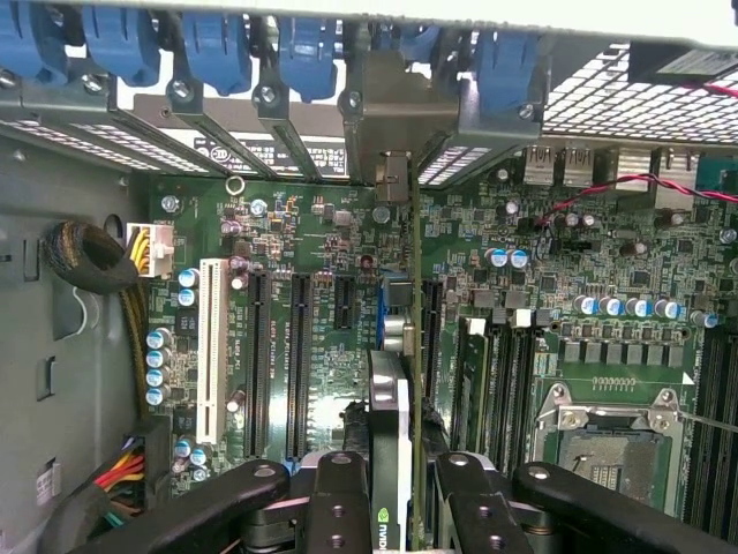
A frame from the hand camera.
If I'm looking through this camera, how far away is pixel (371, 343)? Reply in plain English. -> Somewhere near 22 centimetres.
Please tell me the depth of the green motherboard seen at (313, 231) as seen from the camera. Reply in plain English. -> Around 22 centimetres.
Range to the processor socket seen at (605, 433)? Reply in plain English. -> Approximately 23 centimetres.
